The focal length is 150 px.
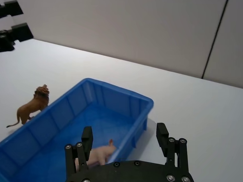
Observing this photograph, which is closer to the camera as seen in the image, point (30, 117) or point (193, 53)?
point (30, 117)

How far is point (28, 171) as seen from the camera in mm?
270

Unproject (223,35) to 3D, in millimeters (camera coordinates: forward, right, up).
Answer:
(369, 246, 135)

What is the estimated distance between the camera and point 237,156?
27.2 cm

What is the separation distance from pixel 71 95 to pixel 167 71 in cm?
31.0

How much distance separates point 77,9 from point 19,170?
523 mm

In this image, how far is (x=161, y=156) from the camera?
28.2 centimetres

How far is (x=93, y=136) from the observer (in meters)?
0.320

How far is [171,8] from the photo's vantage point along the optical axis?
39.7 centimetres

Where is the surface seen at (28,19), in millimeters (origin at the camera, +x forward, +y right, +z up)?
(744, -458, 352)

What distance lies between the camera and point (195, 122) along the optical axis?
0.336 meters

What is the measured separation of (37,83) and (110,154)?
37.0 cm

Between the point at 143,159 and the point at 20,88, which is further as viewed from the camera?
the point at 20,88

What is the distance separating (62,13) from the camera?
23.71 inches

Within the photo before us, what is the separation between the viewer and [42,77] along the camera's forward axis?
1.717ft

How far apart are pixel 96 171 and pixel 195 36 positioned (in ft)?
1.365

